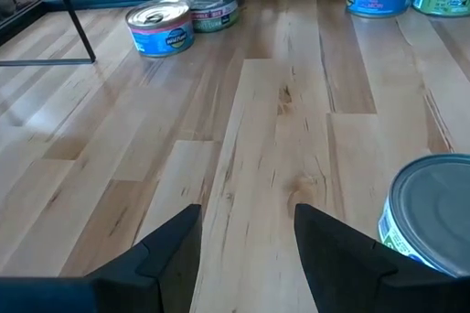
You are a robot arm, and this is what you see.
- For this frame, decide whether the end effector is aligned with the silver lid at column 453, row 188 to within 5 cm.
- No.
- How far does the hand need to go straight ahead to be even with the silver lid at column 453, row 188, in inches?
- It's 2.2 in.
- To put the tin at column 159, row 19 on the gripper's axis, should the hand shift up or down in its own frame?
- You'd move up.
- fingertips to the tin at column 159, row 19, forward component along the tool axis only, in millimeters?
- 305 mm.
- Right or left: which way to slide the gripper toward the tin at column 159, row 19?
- From what I can see, left.
